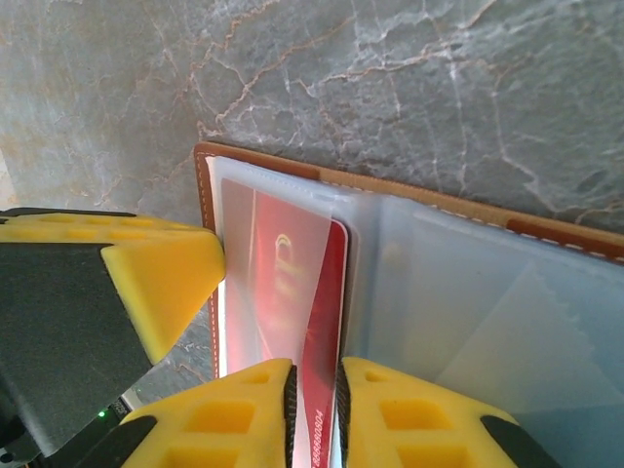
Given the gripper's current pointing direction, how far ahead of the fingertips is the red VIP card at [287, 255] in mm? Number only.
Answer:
22
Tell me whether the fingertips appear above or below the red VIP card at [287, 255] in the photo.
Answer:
below
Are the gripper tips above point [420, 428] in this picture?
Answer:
yes
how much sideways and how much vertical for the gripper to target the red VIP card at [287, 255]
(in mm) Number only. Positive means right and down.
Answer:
[-8, -21]
